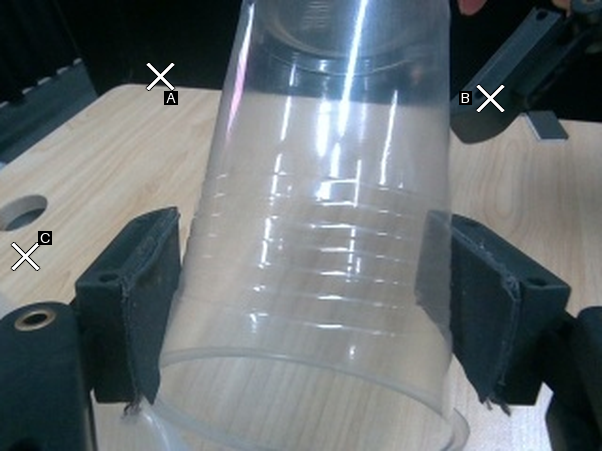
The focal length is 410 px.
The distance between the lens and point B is 13 centimetres.
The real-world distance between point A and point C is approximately 123 centimetres.
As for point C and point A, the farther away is point A.
